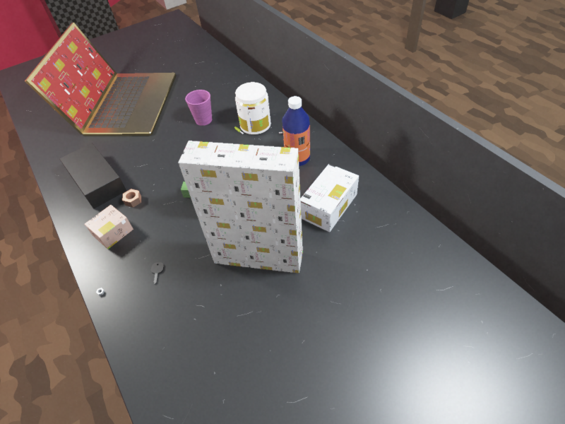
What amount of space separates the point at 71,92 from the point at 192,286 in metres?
0.735

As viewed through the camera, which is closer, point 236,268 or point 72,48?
point 236,268

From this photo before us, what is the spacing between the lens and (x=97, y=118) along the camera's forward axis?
4.030ft

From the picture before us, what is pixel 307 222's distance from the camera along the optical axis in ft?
3.098

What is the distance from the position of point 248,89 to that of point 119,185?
1.362ft

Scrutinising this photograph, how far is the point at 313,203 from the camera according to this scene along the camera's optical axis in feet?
2.929

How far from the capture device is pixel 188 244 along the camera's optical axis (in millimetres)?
926

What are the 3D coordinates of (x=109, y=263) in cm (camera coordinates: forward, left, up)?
(90.7, 38.3, -11.4)

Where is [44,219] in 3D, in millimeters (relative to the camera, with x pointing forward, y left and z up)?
(2205, 1281, -40)

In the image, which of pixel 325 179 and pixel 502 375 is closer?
pixel 502 375

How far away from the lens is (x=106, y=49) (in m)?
1.518

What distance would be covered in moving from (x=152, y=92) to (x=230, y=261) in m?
0.711

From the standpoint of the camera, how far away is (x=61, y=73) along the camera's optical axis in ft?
3.831

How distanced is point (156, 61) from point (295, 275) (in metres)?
0.999

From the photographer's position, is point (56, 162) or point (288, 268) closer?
point (288, 268)

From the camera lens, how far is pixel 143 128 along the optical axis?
118.5 centimetres

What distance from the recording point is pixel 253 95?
107.2 cm
